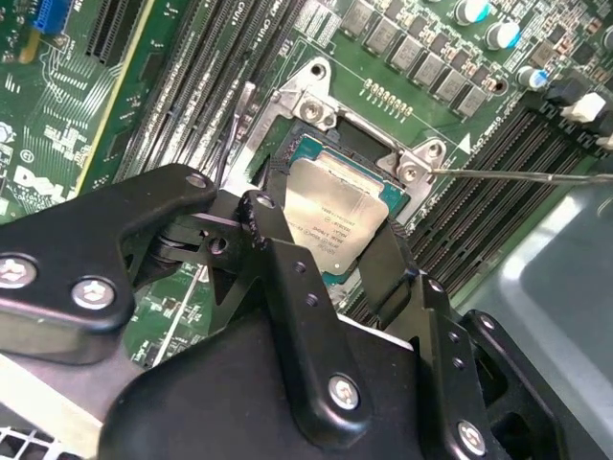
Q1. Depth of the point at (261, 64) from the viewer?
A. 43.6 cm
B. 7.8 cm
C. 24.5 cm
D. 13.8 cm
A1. D

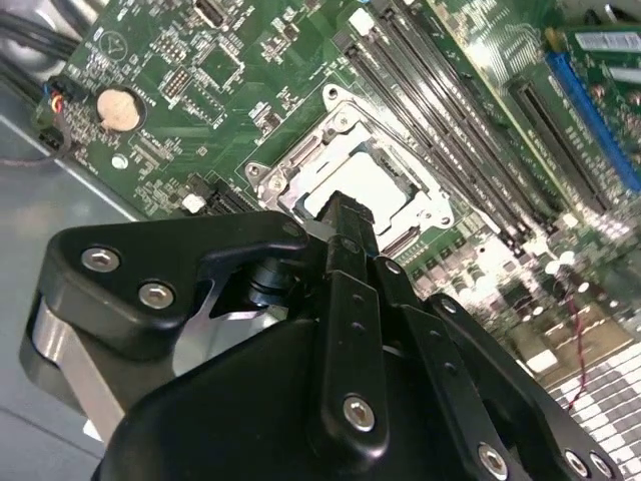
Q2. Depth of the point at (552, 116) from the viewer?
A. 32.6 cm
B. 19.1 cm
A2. B

